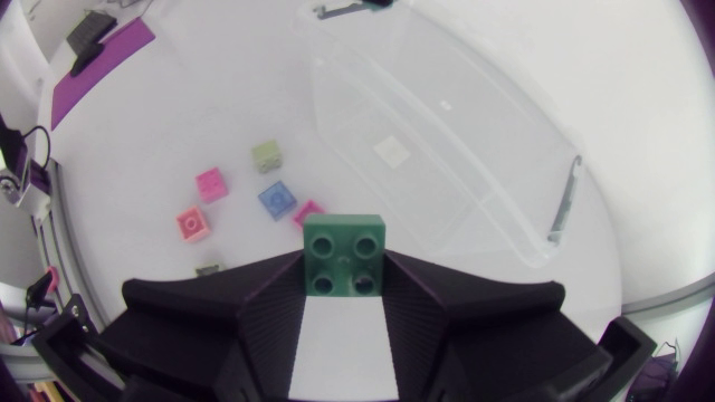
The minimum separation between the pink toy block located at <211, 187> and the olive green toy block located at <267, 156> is 0.04 m.
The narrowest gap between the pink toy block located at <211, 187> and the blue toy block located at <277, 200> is 0.04 m.
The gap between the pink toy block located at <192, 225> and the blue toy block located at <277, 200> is 0.07 m.
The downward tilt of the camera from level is 67 deg.
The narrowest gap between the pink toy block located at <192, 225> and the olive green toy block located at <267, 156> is 0.08 m.
